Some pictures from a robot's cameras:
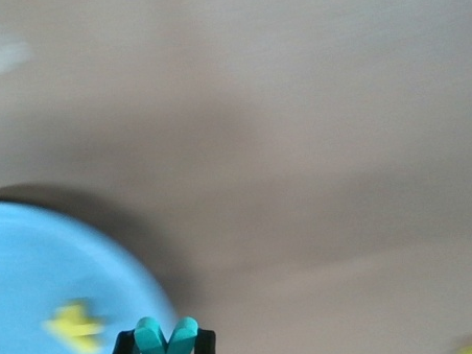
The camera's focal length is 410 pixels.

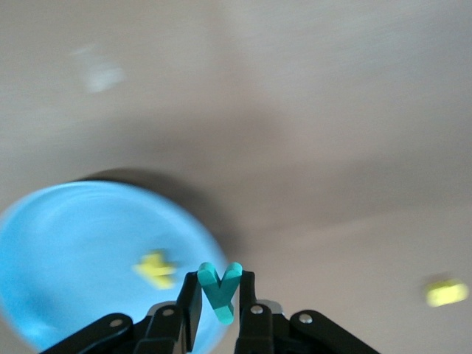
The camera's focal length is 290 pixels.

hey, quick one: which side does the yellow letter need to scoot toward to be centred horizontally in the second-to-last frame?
Right.
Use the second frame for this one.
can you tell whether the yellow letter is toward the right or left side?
Left.
